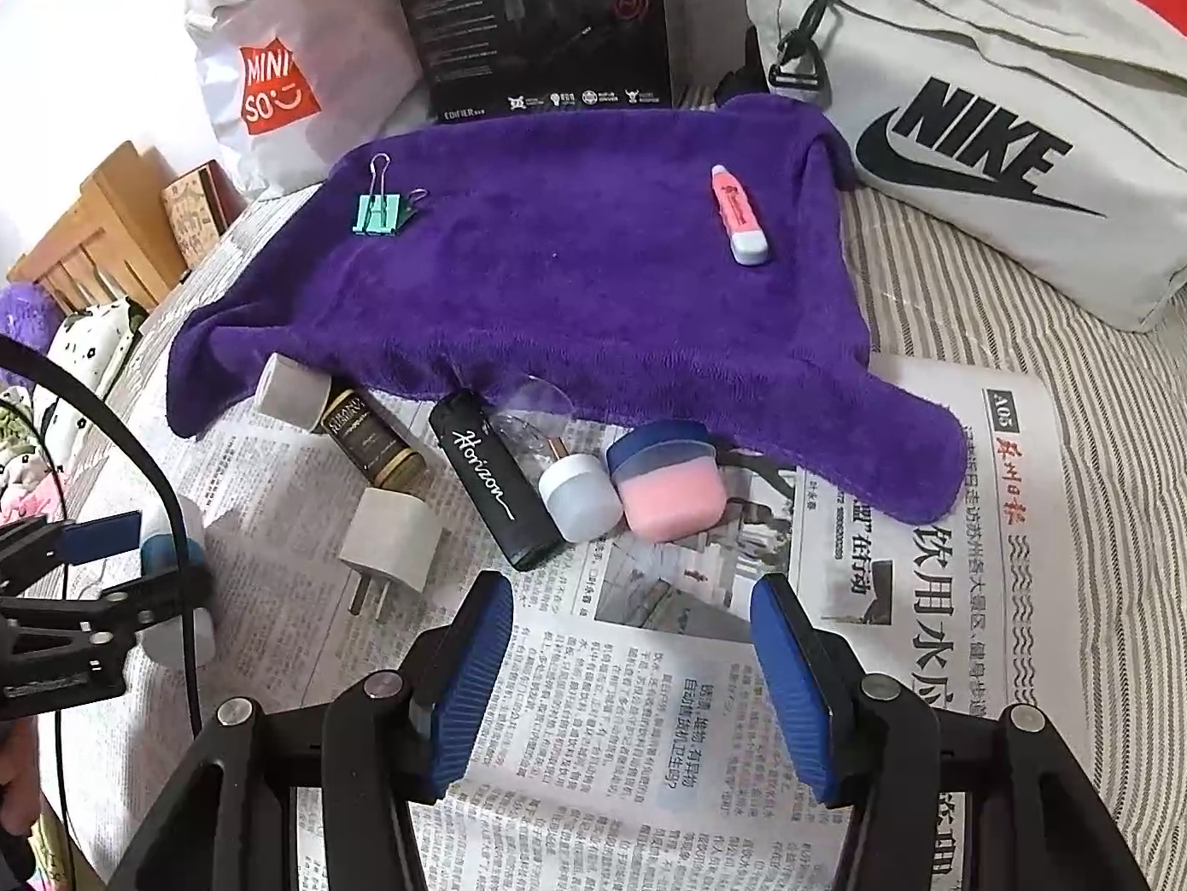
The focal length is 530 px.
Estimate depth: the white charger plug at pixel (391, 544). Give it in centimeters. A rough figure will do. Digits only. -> 16
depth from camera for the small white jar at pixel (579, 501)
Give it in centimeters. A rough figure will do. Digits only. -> 17
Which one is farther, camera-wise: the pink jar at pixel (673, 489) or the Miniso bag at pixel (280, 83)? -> Miniso bag
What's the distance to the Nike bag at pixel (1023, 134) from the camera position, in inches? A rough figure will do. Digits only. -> 7
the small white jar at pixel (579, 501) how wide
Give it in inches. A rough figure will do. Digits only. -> 1
